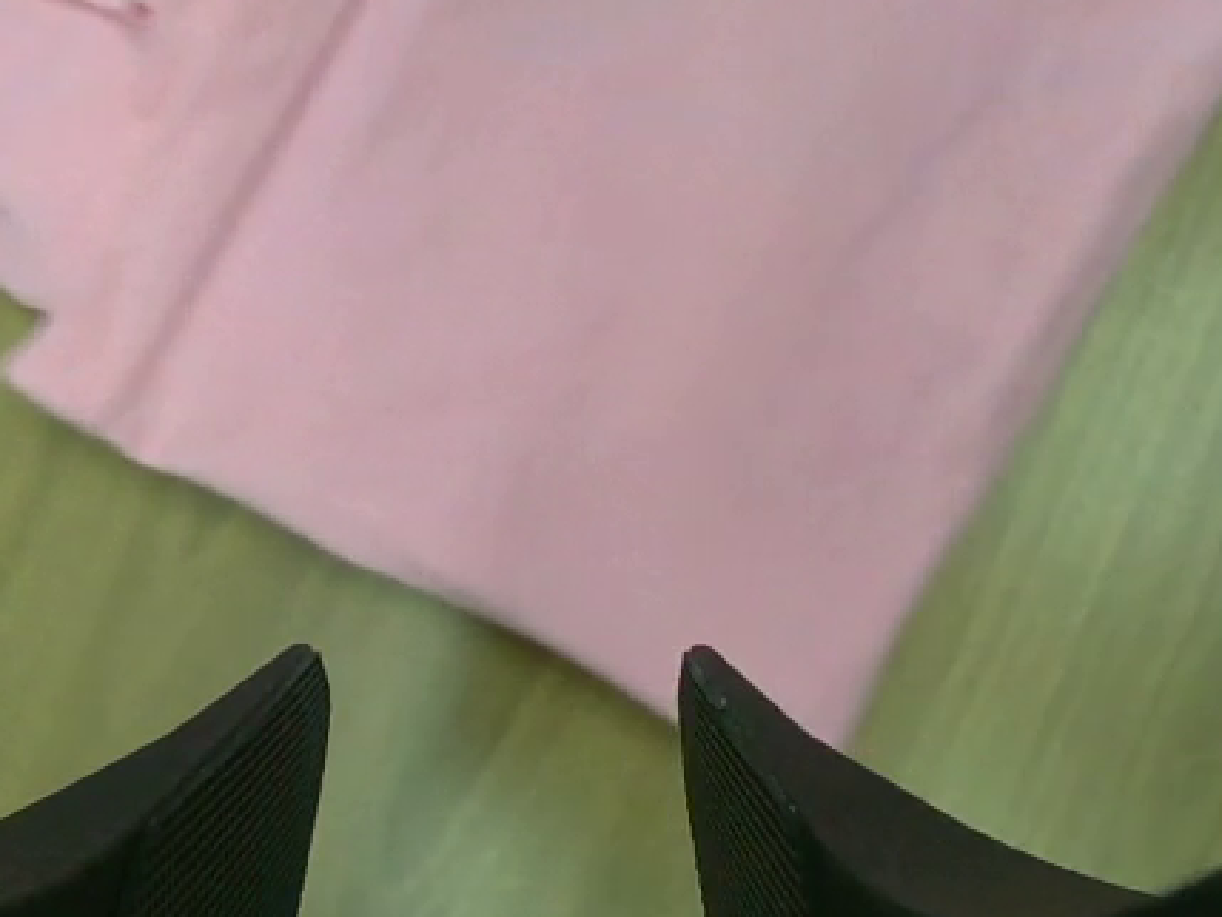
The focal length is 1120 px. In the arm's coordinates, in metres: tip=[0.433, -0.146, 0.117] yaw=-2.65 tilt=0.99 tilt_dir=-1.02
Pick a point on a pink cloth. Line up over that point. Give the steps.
Pink cloth: pixel (608, 229)
Spot straight below the gripper: (557, 652)
Offset right in the picture ≈ 0.013 m
Offset up in the picture ≈ 0.095 m
Picture right, in the arm's axes = (cos(yaw), sin(yaw)) = (cos(-2.65), sin(-2.65)) = (-0.882, -0.472)
Picture up, in the arm's axes = (-sin(yaw), cos(yaw)) = (0.472, -0.882)
Move = offset right * picture right + offset up * picture up = 0.013 * (-0.882, -0.472) + 0.095 * (0.472, -0.882) = (0.033, -0.090) m
New position = tip + move = (0.433, -0.146) + (0.033, -0.090) = (0.466, -0.236) m
Distance to move = sqrt(0.033^2 + (-0.090)^2) = 0.096 m
Lined up before the move (within 0.02 m)? 0.096 >= 0.02, so no
